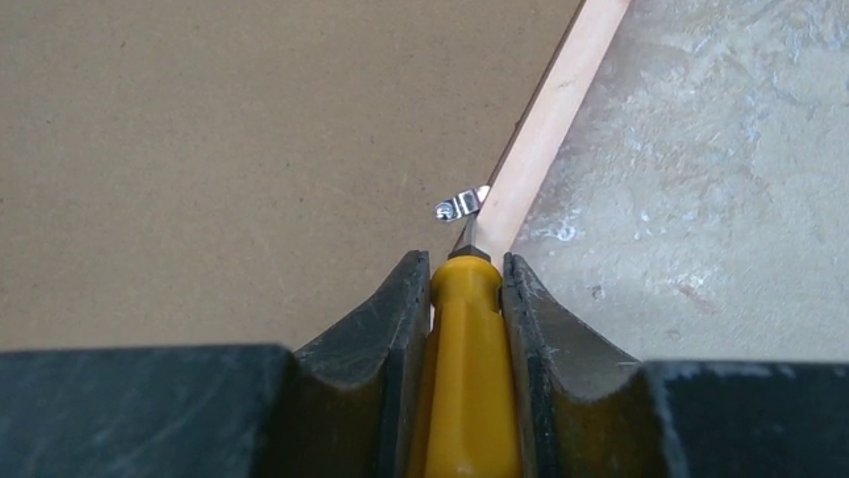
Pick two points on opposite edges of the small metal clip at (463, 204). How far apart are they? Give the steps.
Physical size ≈ 2.0 cm
Edge pixels: (436, 215), (486, 195)
Size in the image = √((486 - 436)² + (215 - 195)²) = 54 px
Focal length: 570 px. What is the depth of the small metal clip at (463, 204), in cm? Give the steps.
Distance = focal length × physical size / size in the image = 570 × 2.0 / 54 = 21.1 cm
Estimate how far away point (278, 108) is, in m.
0.220
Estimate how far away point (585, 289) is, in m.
0.207
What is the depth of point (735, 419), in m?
0.032
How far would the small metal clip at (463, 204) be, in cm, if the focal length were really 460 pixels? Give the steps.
Distance = focal length × physical size / size in the image = 460 × 2.0 / 54 = 17.0 cm
